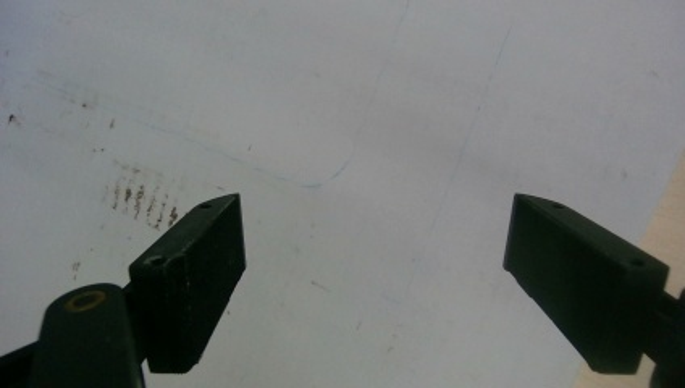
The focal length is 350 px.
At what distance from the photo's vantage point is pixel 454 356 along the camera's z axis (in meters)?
0.24

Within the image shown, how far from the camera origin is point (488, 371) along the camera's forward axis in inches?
9.37

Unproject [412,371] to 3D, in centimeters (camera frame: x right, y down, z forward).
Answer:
(5.0, 12.6, 24.8)

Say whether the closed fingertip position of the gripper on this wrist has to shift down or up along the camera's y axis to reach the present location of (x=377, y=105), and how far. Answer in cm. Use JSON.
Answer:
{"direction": "up", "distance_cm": 6.9}

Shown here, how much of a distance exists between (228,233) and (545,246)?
0.260 feet

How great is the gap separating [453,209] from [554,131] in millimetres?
83

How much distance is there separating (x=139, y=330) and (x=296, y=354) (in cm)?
21.5

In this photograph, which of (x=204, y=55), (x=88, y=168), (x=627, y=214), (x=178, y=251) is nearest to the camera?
(x=178, y=251)

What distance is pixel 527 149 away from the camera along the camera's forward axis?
23.3 centimetres

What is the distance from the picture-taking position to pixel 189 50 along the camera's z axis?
27.8 cm

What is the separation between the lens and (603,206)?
22.5cm

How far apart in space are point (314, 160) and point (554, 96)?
0.552 feet

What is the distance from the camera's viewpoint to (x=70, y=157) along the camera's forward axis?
0.30 metres

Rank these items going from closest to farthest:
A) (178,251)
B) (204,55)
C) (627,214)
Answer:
(178,251), (627,214), (204,55)

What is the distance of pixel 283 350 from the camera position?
265mm

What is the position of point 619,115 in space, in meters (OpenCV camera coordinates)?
(0.178, -0.050, 0.223)

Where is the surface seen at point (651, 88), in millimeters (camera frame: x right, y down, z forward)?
(195, -66, 220)

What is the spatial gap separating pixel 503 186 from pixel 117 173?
0.987 ft

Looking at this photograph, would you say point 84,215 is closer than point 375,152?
No

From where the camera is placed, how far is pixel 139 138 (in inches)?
11.28

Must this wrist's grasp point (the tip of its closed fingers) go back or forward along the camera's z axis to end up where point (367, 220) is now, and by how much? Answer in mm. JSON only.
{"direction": "forward", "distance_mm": 140}

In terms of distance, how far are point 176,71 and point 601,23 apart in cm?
30.5

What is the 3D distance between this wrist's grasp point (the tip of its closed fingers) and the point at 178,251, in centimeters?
5.9

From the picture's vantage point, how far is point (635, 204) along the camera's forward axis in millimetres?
222

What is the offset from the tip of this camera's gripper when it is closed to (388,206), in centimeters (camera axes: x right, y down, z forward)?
(2.4, 0.2, 13.8)

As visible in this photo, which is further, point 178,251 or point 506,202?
point 506,202

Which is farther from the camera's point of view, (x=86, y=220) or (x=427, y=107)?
(x=86, y=220)
